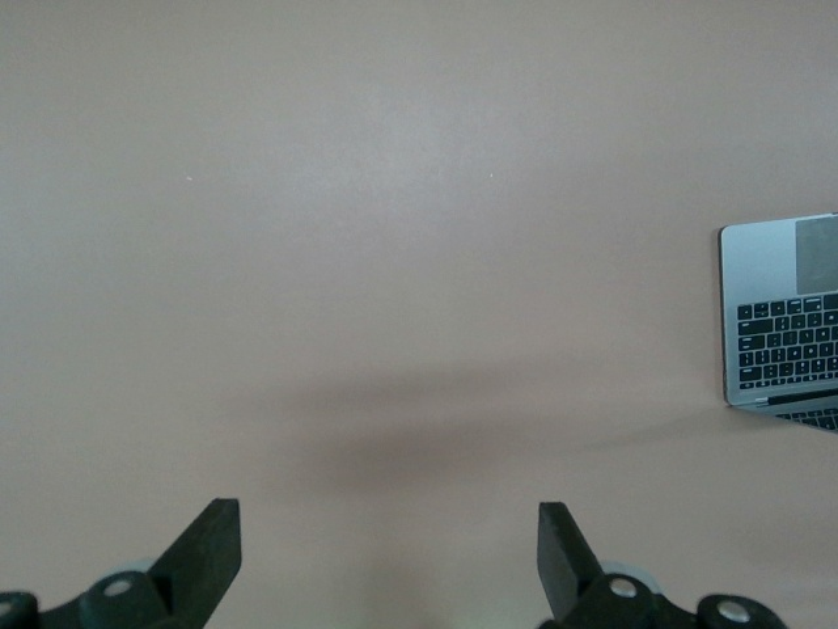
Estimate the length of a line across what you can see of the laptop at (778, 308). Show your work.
Physical span ≈ 22.8 cm
Endpoints: (778, 220), (778, 416)
Apparent span = 416 - 220 = 196 px
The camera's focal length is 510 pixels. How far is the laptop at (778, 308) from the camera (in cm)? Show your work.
Distance from the camera = focal length · physical span / apparent span = 510 · 22.8 / 196 = 59.3 cm
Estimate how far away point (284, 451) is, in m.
0.593
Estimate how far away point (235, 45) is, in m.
0.530
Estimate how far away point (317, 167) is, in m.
0.550
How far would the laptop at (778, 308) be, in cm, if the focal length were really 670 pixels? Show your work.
Distance from the camera = focal length · physical span / apparent span = 670 · 22.8 / 196 = 77.9 cm
